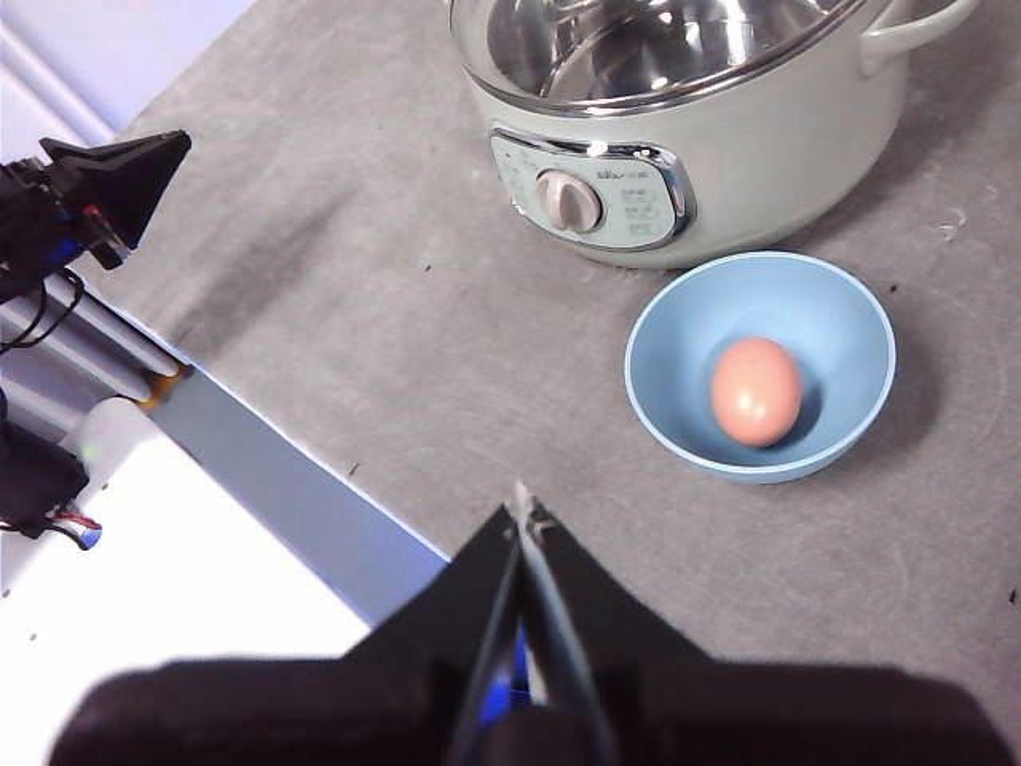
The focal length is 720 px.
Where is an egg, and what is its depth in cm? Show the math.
Pixel: (756, 382)
Endpoints: (756, 337), (756, 446)
Size in pixels = 446 - 337 = 109 px
True size ~ 5.6 cm
Depth = focal length * true size / size in pixels = 720 * 5.6 / 109 = 37.0 cm
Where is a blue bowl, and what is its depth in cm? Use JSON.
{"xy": [792, 299], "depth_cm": 37.3}
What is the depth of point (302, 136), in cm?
65.1
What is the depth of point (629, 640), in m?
0.08
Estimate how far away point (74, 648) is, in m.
0.45
